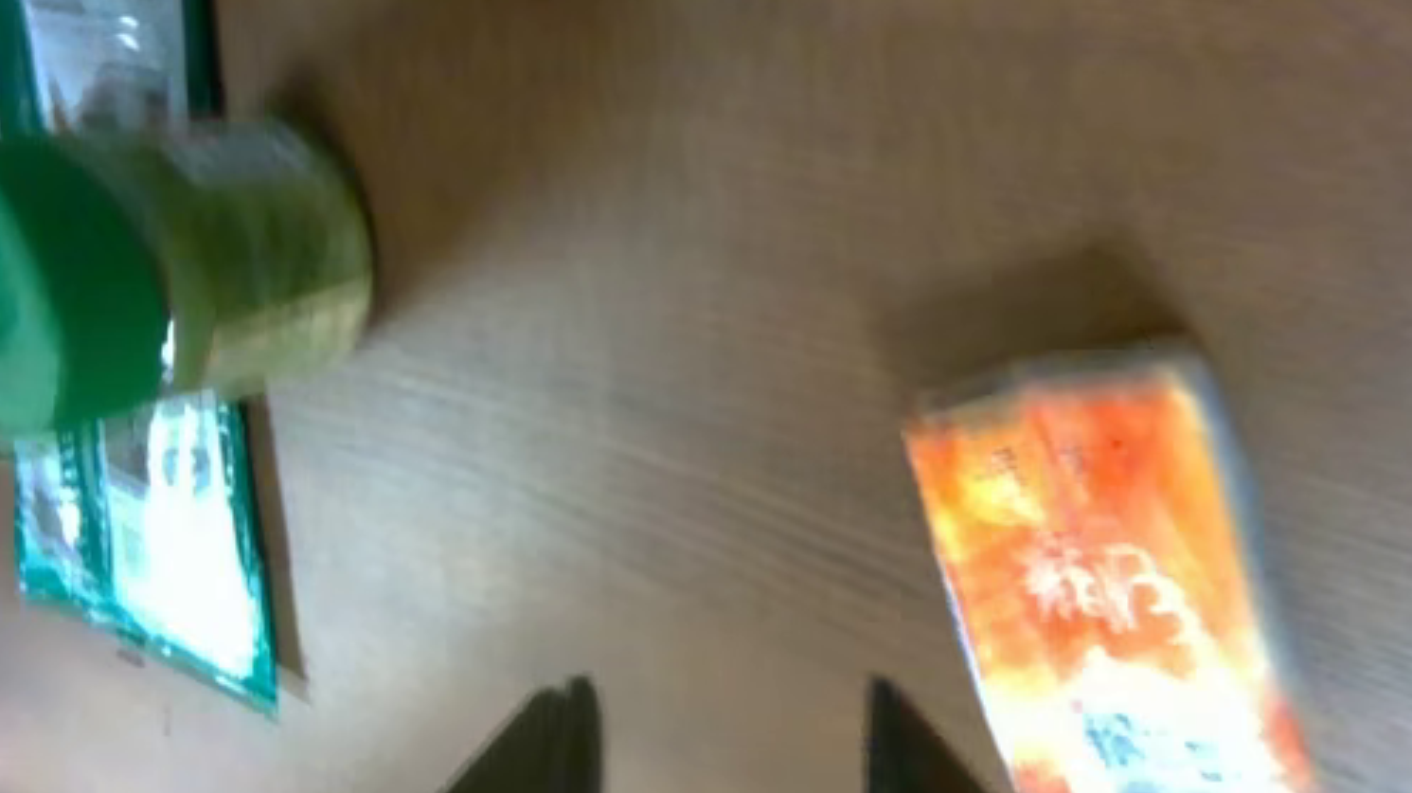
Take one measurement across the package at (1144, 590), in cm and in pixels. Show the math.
True size ≈ 4.9 cm
Edge pixels: (961, 632), (1260, 564)
Apparent size = √((1260 - 961)² + (632 - 564)²) = 307 px
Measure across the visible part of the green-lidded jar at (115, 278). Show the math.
True size ≈ 5.8 cm
Edge pixels: (112, 135), (119, 414)
Apparent size = √((119 - 112)² + (414 - 135)²) = 279 px
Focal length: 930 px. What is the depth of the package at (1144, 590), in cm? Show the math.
Distance from the camera = focal length × true size / apparent size = 930 × 4.9 / 307 = 14.8 cm
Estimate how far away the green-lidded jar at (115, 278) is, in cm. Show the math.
Distance from the camera = focal length × true size / apparent size = 930 × 5.8 / 279 = 19.3 cm
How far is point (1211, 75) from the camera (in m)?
0.144
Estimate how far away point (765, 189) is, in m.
0.184
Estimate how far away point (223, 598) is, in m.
0.304
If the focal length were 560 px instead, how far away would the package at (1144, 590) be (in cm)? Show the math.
Distance from the camera = focal length × true size / apparent size = 560 × 4.9 / 307 = 8.9 cm
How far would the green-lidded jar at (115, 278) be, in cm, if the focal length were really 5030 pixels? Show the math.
Distance from the camera = focal length × true size / apparent size = 5030 × 5.8 / 279 = 104.6 cm
